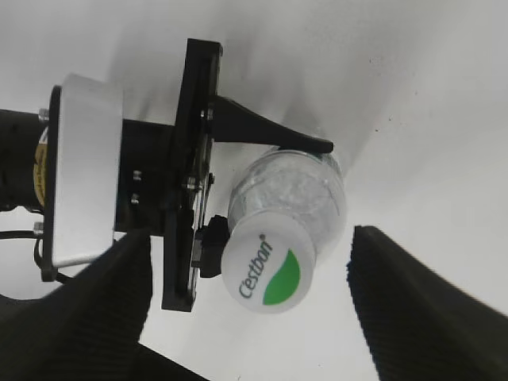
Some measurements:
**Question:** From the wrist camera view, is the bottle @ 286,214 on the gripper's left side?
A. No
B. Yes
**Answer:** A

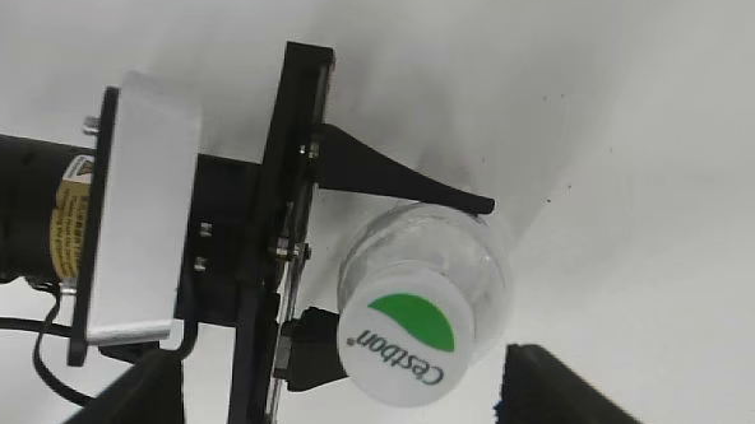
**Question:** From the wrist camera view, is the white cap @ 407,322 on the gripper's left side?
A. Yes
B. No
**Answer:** B

